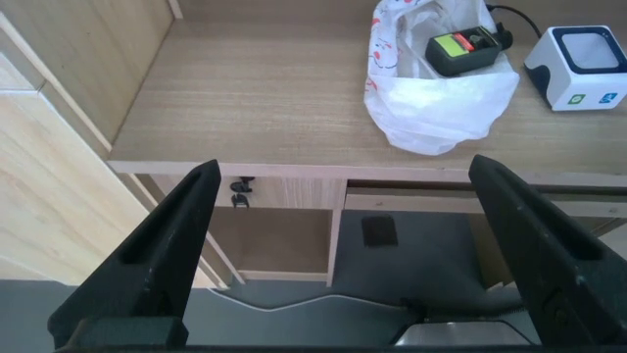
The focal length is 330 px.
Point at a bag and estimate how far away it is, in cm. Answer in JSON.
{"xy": [436, 83], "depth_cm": 36.8}
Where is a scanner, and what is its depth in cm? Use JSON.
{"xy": [580, 64], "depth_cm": 44.4}
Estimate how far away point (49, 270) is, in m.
0.888
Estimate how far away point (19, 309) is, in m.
1.040
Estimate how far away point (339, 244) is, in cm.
111.9
